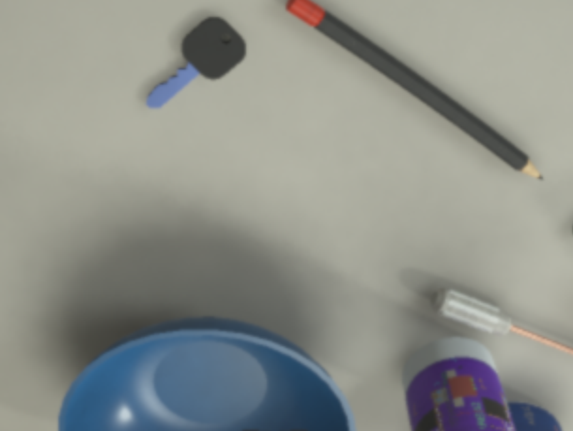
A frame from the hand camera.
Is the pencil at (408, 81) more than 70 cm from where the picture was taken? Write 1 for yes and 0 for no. 0
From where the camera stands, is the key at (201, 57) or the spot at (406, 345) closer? the key at (201, 57)
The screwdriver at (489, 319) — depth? 38.1 cm
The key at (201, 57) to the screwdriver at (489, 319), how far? 18.4 cm
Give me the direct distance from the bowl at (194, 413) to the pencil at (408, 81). 21.1 cm
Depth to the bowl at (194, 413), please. 42.0 cm
